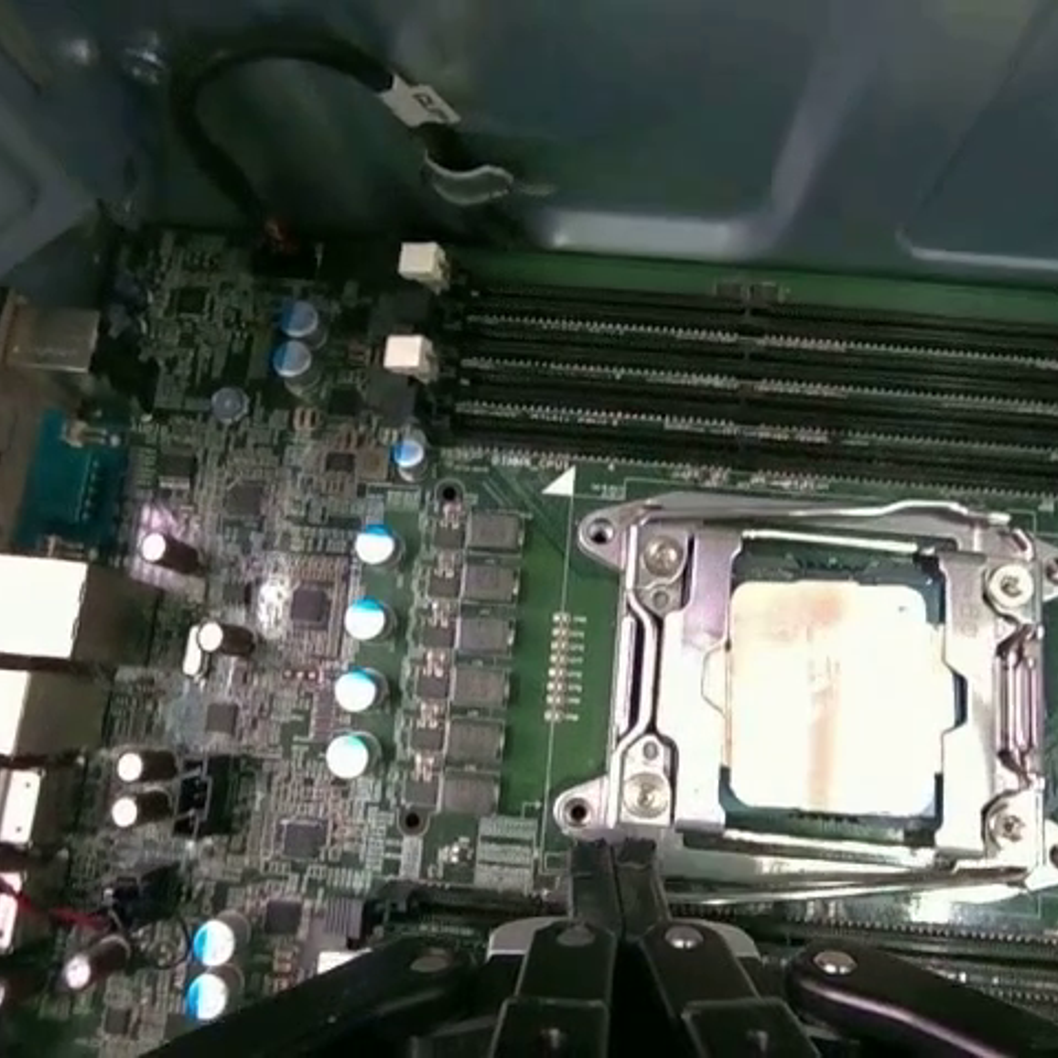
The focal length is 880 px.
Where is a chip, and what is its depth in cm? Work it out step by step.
Pixel: (494, 530)
Edge pixels: (466, 531), (521, 531)
Apparent size = 521 − 466 = 55 px
True size ≈ 1.1 cm
Distance from the camera = focal length × true size / apparent size = 880 × 1.1 / 55 = 17.6 cm
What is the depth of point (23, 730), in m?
0.150
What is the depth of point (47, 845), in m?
0.164
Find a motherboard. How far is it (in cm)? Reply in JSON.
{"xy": [856, 585], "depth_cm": 17.0}
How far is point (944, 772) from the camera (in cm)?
16.4
